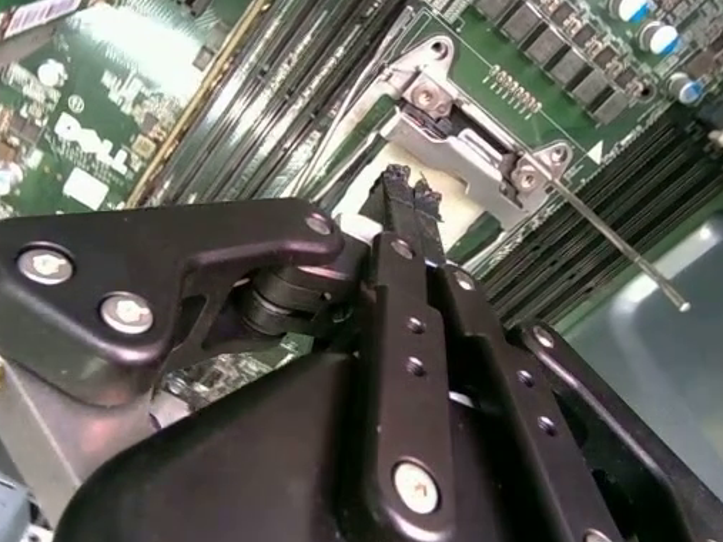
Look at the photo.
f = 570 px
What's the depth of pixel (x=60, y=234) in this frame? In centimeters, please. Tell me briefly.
7.5 cm.
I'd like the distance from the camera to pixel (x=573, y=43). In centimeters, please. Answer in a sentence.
The depth is 17.2 cm.
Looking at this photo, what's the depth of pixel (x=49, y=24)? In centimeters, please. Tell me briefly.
14.0 cm, roughly.
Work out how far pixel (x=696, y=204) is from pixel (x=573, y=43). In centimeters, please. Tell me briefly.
Close to 7.6 cm.
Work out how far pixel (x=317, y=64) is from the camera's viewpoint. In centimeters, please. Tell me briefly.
Depth: 17.4 cm.
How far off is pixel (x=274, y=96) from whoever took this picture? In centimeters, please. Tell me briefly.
18.0 cm.
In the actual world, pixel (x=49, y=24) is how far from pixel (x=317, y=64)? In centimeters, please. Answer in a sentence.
I get 7.4 cm.
